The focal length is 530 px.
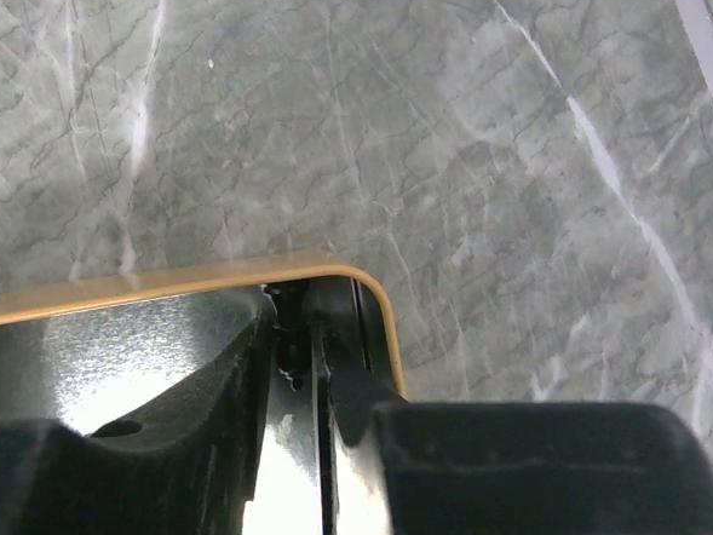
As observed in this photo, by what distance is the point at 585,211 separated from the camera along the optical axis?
164 millimetres

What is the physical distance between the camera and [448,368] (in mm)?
163

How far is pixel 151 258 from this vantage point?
0.484ft

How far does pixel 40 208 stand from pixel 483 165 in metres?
0.129

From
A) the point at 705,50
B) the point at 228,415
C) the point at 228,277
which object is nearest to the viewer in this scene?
the point at 228,415

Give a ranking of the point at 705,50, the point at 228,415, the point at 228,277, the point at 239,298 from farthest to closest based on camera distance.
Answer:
the point at 705,50 > the point at 239,298 > the point at 228,277 > the point at 228,415

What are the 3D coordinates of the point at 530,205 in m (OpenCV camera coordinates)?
(0.051, -0.019, 0.162)

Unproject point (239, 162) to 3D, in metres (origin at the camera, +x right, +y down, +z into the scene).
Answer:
(-0.034, -0.030, 0.148)

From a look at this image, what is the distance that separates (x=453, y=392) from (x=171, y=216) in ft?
0.327

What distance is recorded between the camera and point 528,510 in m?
0.032

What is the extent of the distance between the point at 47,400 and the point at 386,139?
12.5cm

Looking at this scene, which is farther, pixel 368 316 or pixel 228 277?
pixel 368 316

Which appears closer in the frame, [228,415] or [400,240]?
[228,415]

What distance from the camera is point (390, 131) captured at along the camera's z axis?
154 millimetres

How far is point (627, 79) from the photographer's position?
0.162 metres

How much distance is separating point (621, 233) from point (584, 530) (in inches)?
6.04

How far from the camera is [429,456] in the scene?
3.3 cm

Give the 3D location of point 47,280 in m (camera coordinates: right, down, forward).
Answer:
(-0.089, 0.004, 0.144)

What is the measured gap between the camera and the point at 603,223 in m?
0.166

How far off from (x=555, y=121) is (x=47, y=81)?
14.6cm

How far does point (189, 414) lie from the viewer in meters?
0.082

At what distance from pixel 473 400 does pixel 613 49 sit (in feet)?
0.368

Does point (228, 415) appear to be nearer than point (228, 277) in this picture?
Yes
